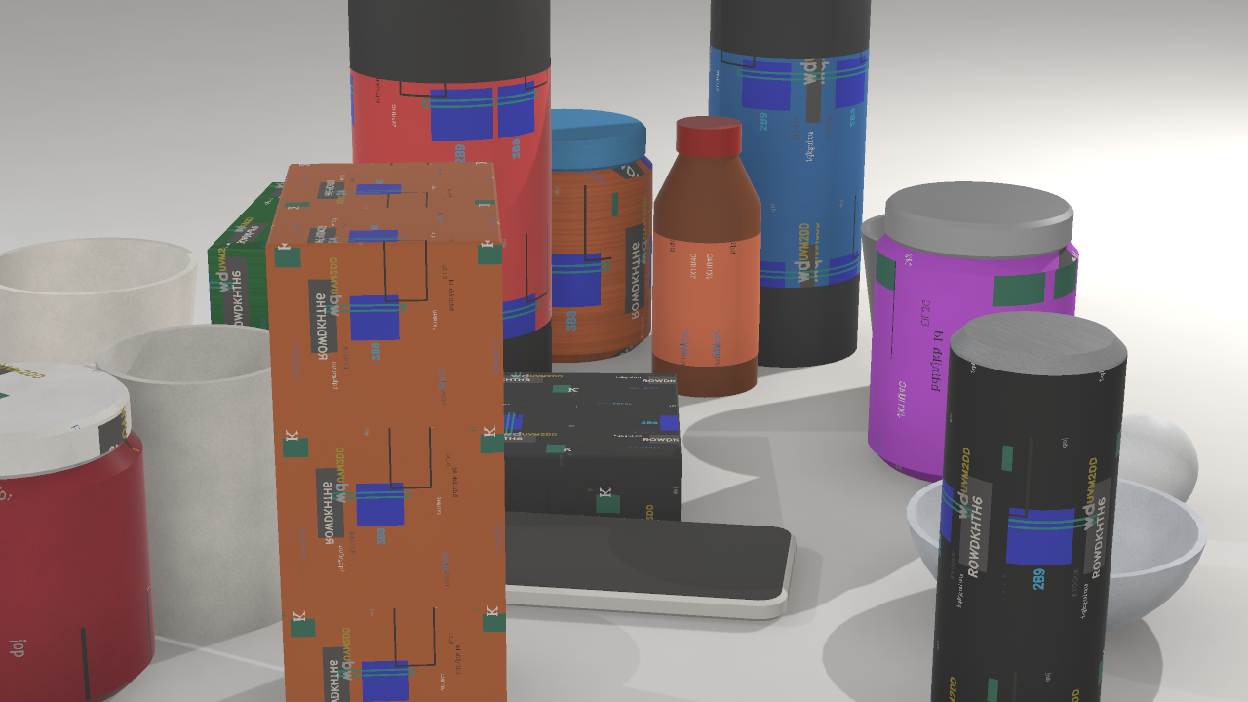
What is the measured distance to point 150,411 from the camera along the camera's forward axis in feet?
2.461

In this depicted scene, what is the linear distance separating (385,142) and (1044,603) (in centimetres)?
39.7

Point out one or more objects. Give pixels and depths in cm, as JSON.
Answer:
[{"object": "box", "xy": [389, 431], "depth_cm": 62.5}, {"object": "mug", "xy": [205, 473], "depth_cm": 75.6}]

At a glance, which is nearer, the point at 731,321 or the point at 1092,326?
the point at 1092,326

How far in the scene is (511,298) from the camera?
97.1cm

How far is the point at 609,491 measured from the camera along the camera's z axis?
87.1 cm

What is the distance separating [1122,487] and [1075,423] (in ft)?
0.605

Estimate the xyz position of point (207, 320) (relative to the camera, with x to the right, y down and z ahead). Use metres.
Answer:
(-0.214, -0.016, 1.136)

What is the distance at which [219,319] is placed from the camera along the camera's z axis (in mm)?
1005

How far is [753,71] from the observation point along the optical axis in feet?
3.377

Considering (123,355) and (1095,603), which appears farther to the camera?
(123,355)

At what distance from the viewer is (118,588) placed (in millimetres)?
716

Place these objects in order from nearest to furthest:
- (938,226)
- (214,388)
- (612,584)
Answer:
(214,388)
(612,584)
(938,226)

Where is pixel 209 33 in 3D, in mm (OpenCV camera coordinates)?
(-367, -281, 1964)

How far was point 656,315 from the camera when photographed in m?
1.029

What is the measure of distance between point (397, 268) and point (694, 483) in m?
0.332

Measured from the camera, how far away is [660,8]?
2117 mm

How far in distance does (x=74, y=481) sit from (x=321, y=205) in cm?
12.7
